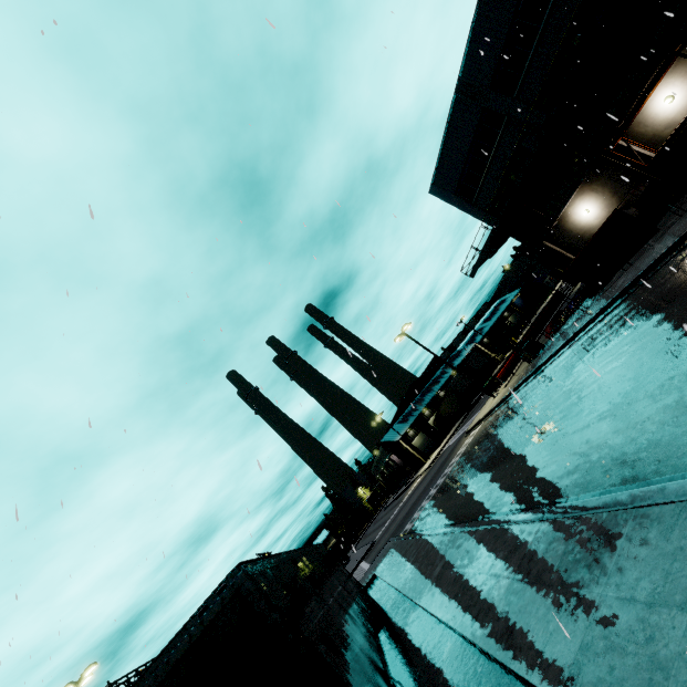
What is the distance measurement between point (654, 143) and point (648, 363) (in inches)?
753

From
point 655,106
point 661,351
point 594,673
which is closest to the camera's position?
point 594,673

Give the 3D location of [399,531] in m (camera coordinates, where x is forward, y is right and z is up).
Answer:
(28.48, 4.62, -15.27)

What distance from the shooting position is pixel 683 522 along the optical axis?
3855 millimetres

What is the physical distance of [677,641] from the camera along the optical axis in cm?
305

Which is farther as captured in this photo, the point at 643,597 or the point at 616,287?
the point at 616,287

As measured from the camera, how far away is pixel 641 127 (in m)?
19.5

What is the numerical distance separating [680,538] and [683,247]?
41.1 ft

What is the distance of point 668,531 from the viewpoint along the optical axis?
395 cm

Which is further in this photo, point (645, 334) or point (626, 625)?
point (645, 334)

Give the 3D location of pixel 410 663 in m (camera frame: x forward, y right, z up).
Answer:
(9.21, 1.79, -8.41)

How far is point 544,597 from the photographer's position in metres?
5.14

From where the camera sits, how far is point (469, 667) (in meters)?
6.63

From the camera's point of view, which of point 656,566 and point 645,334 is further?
point 645,334

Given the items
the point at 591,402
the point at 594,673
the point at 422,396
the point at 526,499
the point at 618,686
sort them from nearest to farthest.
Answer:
the point at 618,686, the point at 594,673, the point at 526,499, the point at 591,402, the point at 422,396

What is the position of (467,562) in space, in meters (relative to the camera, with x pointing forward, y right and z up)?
(9.02, 3.20, -5.65)

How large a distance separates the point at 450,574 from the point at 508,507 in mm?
2453

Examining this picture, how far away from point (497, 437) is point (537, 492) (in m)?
10.5

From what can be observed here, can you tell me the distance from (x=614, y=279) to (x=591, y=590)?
64.3ft

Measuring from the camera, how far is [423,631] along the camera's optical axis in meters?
9.98

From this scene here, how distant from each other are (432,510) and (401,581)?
7.71m

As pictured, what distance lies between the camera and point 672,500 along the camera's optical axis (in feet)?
13.7

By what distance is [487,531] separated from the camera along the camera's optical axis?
9.27 meters
